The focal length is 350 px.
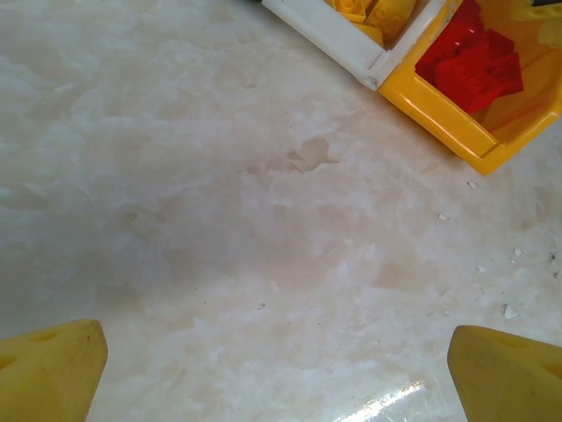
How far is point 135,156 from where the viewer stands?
248 millimetres

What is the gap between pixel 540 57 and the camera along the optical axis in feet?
1.07

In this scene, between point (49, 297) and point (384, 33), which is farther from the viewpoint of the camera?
point (384, 33)

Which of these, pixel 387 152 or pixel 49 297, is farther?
pixel 387 152

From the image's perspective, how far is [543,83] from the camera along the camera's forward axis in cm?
29.7

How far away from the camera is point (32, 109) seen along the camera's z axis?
0.783ft

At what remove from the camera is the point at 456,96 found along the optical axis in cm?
31.1

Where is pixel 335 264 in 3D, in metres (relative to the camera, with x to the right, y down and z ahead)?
(0.046, 0.038, 0.264)

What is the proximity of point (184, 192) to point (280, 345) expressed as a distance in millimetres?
127

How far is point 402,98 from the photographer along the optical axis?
28.1 cm

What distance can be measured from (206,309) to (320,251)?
0.309 ft

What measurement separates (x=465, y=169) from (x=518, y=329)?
5.78 inches

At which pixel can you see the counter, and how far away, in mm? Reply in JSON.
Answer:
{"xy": [219, 221], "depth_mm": 251}

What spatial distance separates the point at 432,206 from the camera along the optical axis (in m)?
0.30

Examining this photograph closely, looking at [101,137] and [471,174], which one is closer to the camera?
[101,137]

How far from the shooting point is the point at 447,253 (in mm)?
293

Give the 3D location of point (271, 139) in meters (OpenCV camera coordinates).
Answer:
(-0.003, -0.060, 0.280)

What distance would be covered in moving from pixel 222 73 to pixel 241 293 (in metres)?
0.18
